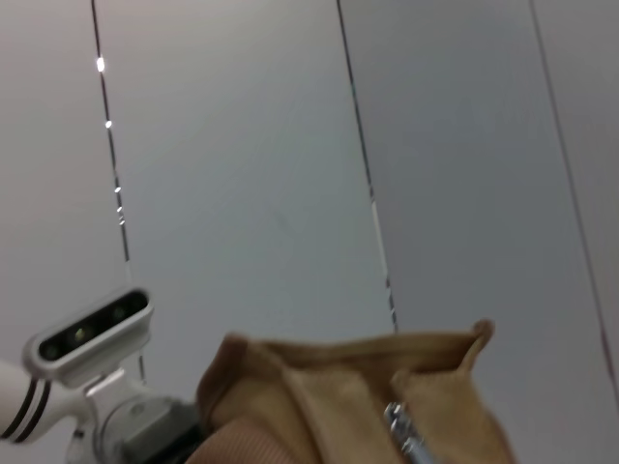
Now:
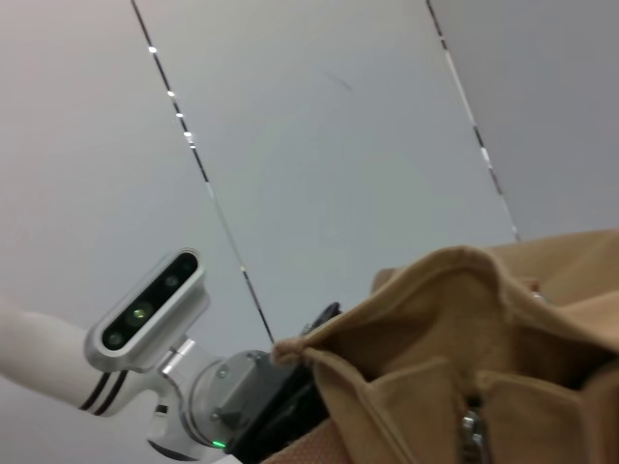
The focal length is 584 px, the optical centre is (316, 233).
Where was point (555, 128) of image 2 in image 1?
[459, 298]
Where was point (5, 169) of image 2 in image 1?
out of view
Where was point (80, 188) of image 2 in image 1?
out of view
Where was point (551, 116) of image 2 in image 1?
[458, 288]
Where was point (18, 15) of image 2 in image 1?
out of view
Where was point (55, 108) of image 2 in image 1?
out of view
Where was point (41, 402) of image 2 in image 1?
out of view
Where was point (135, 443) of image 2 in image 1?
out of view
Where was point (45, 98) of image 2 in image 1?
out of view
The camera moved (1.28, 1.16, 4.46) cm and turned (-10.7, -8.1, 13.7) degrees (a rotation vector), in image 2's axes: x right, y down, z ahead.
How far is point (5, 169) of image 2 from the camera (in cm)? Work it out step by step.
Match in image 1: out of view, so can't triangulate
Depth ≈ 73.4 cm
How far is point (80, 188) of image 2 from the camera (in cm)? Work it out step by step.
Match in image 1: out of view, so can't triangulate
Depth ≈ 75.6 cm
